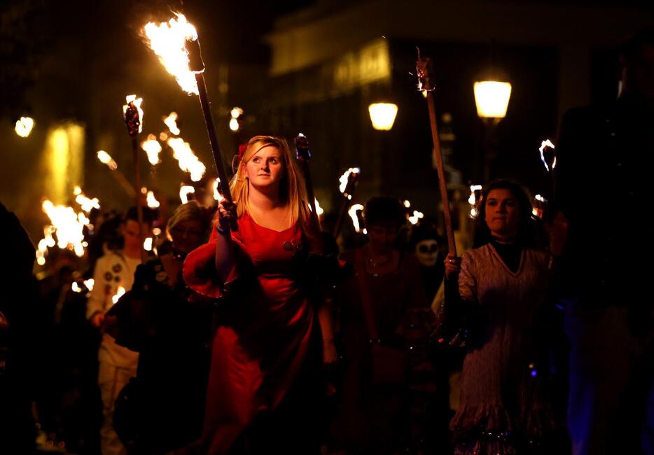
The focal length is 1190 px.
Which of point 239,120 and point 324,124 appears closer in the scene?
point 239,120

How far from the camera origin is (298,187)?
24.1ft

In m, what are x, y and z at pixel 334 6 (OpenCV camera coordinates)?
(0.26, -7.79, 41.97)

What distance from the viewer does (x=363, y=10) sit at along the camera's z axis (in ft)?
127

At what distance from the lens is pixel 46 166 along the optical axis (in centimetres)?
2533

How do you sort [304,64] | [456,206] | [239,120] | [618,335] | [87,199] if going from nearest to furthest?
[618,335] → [239,120] → [87,199] → [456,206] → [304,64]

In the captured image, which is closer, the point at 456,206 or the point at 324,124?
the point at 456,206

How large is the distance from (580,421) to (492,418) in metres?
1.50

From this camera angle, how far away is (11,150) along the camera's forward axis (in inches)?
981

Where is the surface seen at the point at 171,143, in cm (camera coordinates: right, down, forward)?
(-154, -83, 1173)

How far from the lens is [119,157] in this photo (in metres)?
36.6

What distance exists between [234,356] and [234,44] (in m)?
38.9

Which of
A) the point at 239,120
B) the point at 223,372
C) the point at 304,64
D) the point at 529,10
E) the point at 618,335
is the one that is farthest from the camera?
the point at 304,64

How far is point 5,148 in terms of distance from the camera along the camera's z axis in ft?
80.7

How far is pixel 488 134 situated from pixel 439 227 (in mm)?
8487

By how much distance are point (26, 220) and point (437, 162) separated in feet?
63.0

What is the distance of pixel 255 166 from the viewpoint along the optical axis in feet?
23.7

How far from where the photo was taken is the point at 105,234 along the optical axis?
11.6m

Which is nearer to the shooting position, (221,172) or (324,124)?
(221,172)

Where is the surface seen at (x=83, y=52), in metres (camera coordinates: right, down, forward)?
(-6.67, -4.81, 32.66)

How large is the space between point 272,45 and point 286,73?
4.01m

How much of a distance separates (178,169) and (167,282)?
86.0ft

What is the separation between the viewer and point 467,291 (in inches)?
302
